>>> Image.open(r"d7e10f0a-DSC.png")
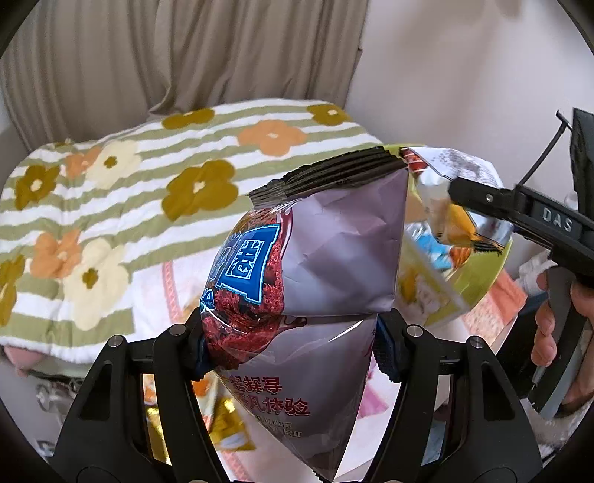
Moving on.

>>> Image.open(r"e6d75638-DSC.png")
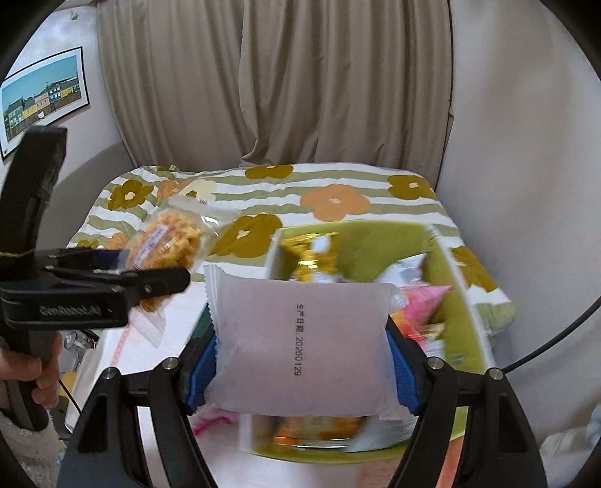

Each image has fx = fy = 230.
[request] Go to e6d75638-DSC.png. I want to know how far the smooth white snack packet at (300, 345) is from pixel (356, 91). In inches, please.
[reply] 52.2 inches
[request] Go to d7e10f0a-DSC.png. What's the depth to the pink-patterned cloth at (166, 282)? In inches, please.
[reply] 12.6 inches
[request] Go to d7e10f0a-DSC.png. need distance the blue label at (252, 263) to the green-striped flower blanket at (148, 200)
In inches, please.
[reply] 29.1 inches
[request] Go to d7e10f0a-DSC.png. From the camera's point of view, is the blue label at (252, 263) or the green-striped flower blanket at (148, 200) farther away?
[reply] the green-striped flower blanket
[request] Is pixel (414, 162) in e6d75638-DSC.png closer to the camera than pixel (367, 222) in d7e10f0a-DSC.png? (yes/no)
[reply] no
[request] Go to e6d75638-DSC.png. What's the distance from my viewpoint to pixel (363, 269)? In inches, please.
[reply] 15.7 inches
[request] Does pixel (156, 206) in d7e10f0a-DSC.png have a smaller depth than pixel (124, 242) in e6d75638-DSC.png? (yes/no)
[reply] yes
